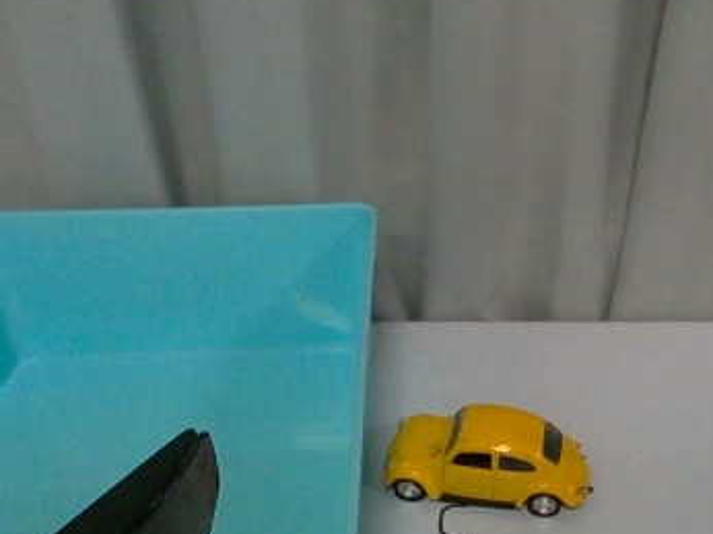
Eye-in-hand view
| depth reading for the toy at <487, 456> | 40.7 centimetres. |
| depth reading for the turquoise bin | 51.7 centimetres. |
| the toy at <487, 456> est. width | 4.9 centimetres. |
